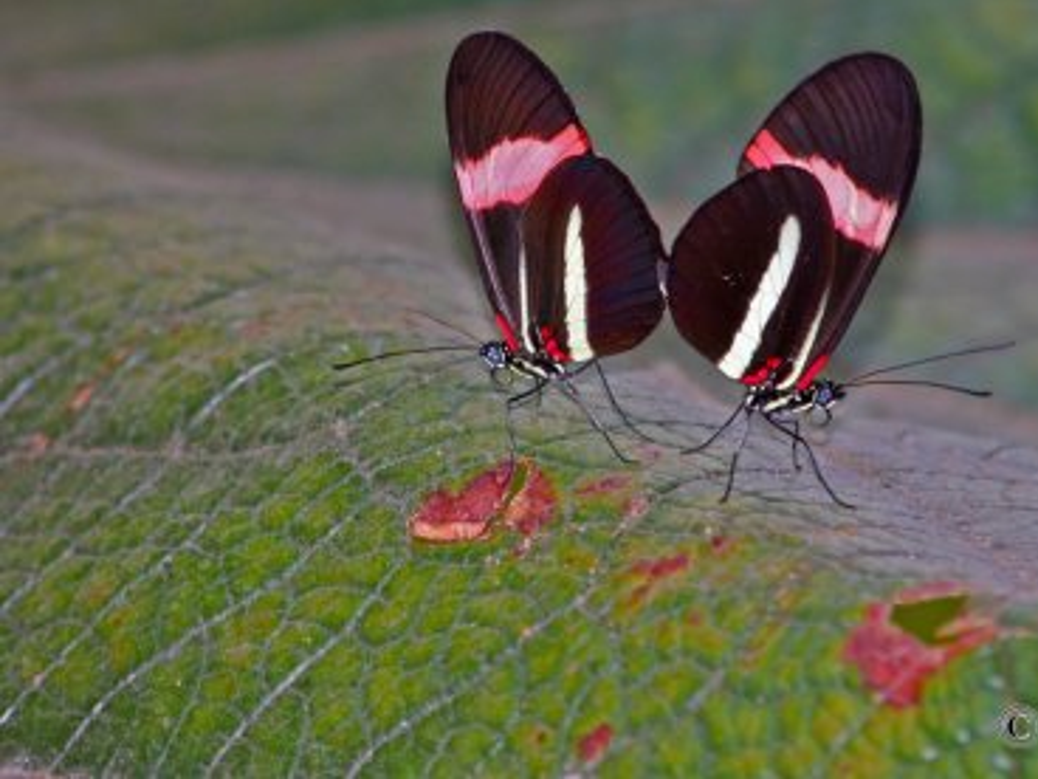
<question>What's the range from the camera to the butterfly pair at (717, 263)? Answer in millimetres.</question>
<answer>The butterfly pair at (717, 263) sits about 300 millimetres away.</answer>
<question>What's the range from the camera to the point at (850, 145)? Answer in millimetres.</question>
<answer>The point at (850, 145) sits about 300 millimetres away.</answer>
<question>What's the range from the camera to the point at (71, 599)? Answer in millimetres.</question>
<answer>The point at (71, 599) sits about 251 millimetres away.</answer>
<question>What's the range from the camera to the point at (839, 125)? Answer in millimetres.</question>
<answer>The point at (839, 125) sits about 300 millimetres away.</answer>
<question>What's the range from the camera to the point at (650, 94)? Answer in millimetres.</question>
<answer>The point at (650, 94) sits about 368 millimetres away.</answer>
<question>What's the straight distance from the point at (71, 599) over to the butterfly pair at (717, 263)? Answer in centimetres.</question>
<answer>Around 8.1 centimetres.</answer>
